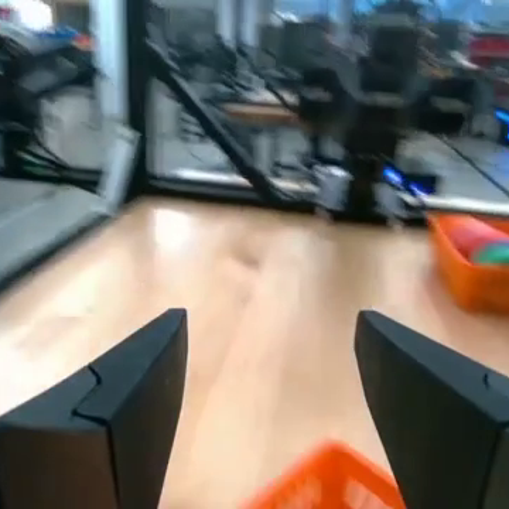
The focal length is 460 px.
Determine if the end effector, advanced 15 centimetres along its pointing direction, would still be short of the orange basket seen at (508, 290). True or false? True
left or right for the orange basket seen at (508, 290) Right
